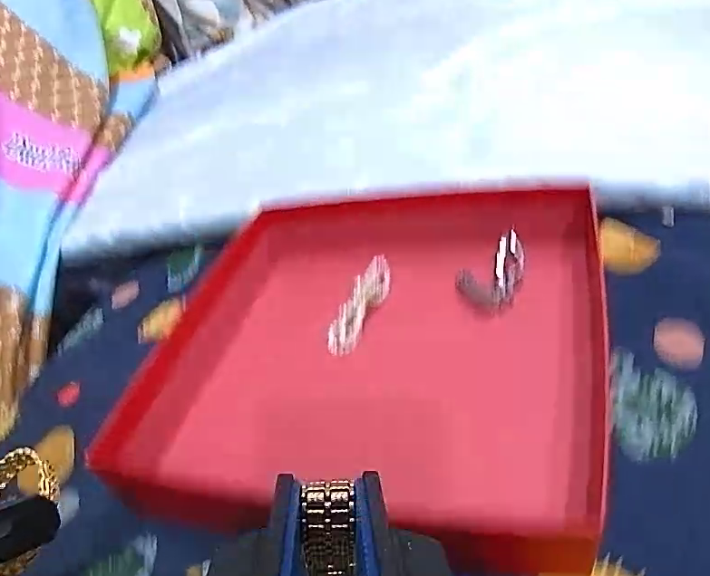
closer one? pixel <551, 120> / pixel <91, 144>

Pixel <551, 120>.

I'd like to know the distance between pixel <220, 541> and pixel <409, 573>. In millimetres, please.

About 200 mm.

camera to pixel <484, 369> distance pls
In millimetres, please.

About 300 mm.

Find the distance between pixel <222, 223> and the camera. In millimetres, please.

About 469 mm.

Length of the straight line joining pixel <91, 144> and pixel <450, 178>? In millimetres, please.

About 486 mm.

